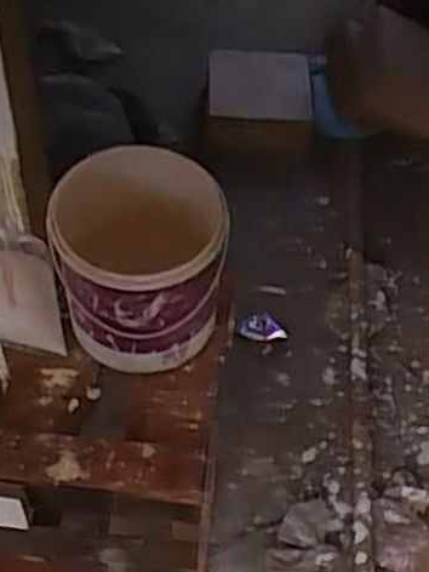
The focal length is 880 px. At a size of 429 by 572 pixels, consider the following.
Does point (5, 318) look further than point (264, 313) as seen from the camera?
No

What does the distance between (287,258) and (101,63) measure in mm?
735

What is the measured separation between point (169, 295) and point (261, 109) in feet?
3.908

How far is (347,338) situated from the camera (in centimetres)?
174.0

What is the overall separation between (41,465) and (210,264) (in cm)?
27.7

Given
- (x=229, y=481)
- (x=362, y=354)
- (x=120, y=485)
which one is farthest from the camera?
(x=362, y=354)

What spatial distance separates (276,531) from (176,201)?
29.37 inches

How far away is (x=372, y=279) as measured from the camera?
187.4 cm

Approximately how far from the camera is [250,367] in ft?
5.619

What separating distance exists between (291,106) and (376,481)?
2.921 ft

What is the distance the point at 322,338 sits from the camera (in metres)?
1.751

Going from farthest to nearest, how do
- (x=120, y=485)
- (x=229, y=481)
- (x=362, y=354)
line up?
(x=362, y=354) → (x=229, y=481) → (x=120, y=485)

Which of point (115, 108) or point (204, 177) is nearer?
point (204, 177)

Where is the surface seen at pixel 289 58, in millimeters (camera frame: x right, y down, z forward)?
(170, -512, 2050)

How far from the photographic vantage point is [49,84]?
177.1 centimetres

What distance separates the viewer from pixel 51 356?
1.032 metres

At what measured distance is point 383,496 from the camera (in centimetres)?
155.1

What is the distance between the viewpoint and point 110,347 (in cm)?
100.5

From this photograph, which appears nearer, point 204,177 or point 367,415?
point 204,177

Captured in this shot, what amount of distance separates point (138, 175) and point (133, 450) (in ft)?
0.977

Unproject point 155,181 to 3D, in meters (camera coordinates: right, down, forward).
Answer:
(-0.063, -0.112, 0.972)

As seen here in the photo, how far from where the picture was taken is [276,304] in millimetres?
1796

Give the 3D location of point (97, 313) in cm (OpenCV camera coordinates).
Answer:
(-12.3, 2.9, 94.3)
